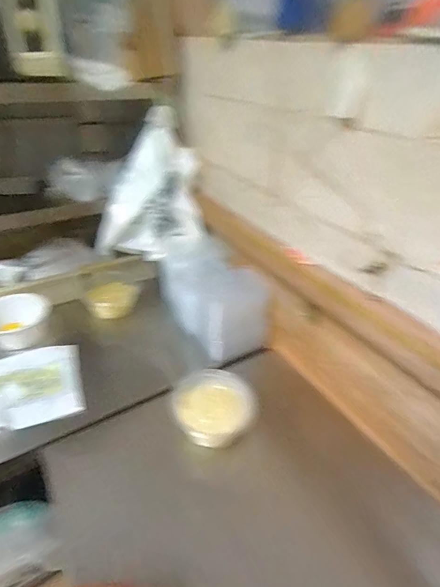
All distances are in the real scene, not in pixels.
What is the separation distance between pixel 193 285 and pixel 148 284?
33.4cm

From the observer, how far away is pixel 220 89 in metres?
0.87

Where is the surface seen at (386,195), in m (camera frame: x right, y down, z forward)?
(0.271, -0.160, 0.587)

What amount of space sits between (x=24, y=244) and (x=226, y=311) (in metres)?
0.64

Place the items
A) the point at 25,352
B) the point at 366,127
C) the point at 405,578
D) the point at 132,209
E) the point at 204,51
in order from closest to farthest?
the point at 366,127, the point at 405,578, the point at 204,51, the point at 25,352, the point at 132,209

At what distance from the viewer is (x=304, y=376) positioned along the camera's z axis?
0.92 m

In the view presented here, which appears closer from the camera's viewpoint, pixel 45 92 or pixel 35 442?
pixel 35 442

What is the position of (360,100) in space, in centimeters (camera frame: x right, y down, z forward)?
(22.2, -30.3, 56.7)

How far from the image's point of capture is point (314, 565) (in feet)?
2.49

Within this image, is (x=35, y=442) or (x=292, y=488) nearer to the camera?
(x=35, y=442)

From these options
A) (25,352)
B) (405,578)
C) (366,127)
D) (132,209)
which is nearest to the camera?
(366,127)

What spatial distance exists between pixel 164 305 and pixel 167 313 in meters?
0.03

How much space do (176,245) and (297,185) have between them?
1.533 ft

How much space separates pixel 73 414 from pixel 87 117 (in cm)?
90.5

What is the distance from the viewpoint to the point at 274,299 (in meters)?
0.89

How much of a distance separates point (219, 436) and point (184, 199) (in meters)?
0.65

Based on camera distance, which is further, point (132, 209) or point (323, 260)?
point (132, 209)

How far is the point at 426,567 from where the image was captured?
654 mm

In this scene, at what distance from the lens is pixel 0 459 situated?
27.31 inches

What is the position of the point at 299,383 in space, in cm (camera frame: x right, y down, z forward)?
(20.5, 23.0, 92.0)

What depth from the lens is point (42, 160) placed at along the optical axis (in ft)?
4.18

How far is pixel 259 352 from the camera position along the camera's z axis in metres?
0.96

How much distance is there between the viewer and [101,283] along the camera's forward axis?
1136 mm
